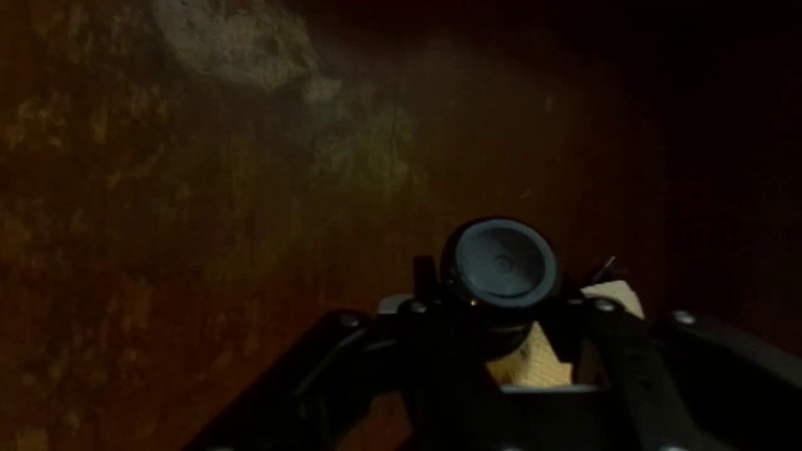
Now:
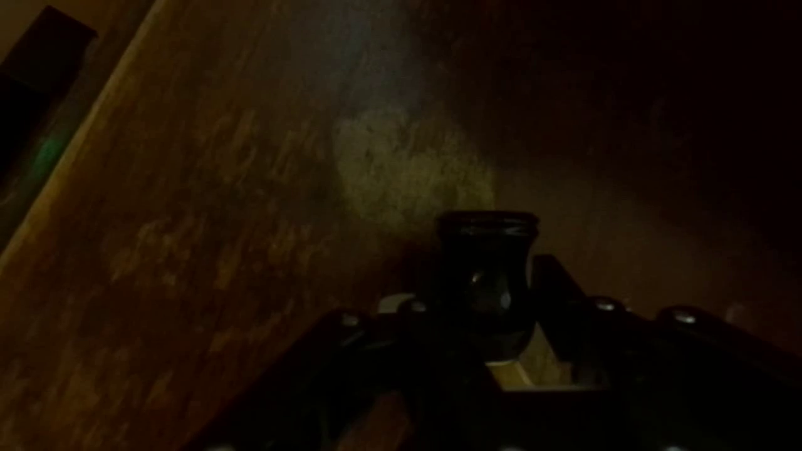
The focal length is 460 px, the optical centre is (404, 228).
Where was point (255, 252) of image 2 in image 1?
[119, 111]
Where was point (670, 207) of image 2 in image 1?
[470, 25]
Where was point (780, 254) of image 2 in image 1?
[581, 48]
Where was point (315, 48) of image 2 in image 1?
out of view
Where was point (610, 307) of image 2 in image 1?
on the gripper
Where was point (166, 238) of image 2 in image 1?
[42, 111]
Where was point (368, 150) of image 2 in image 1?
[188, 20]
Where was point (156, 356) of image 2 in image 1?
[66, 198]
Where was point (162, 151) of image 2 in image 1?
[14, 46]
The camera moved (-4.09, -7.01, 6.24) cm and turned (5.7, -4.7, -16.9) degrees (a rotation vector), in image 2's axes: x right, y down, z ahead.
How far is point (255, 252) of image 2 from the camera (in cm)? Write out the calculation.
Match in image 1: (119, 111)
Lens distortion: small
With the camera's turn undone = (119, 111) rotated by (-5.7, 4.7, 16.9) degrees = (211, 95)
Parallax in y = 95 - 252 = -157 px
Pixels from centre = 95 - 228 = -133 px
Depth = (focal length × move down - pixels from centre × move ahead) / parallax = (460 × (-7.01) - (-133) × 6.24) / (-157) = (-3224.6 - (-829.92)) / (-157) = -2394.68 / (-157) = 15.3 cm
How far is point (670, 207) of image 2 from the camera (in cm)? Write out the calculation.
Match in image 1: (470, 25)
Lens distortion: small
With the camera's turn undone = (470, 25) rotated by (-5.7, 4.7, 16.9) degrees = (555, 106)
Parallax in x = 555 - 670 = -115 px
Pixels from centre = 555 - 404 = 151 px
Depth = (focal length × move right - pixels from centre × move ahead) / parallax = (460 × (-4.09) - 151 × 6.24) / (-115) = (-1881.4 - 942.24) / (-115) = -2823.64 / (-115) = 24.6 cm
